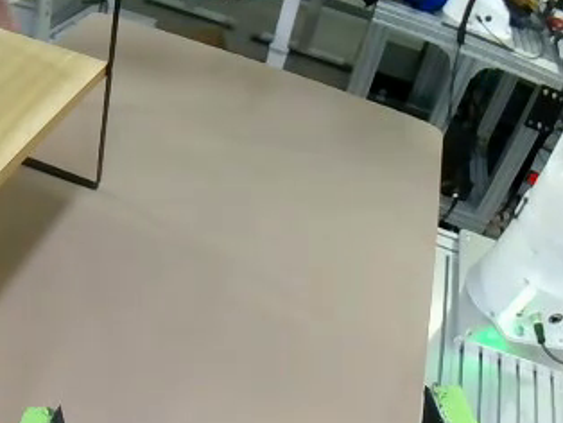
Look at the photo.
> Estimate the camera's range to the point at column 158, row 266. (in inches) Leave out the unit.
25.4
> In this photo, does the point at column 454, row 368 lie less than 71 in from the point the shot was taken from?
yes
> How much distance separates the camera from the point at column 447, row 8, in inches? Leave out the unit.
73.8
> Find how much deeper the point at column 560, row 253 is than the point at column 69, row 174 in this image. (in inches) Leave out the unit.
4.9
> If you measured from the camera, how much farther would the point at column 95, row 95 be than the point at column 192, row 323, in inches? Leave out the unit.
9.1
> From the point at column 447, row 8, how far is the point at column 69, row 174, in inches? Leave out the unit.
59.2
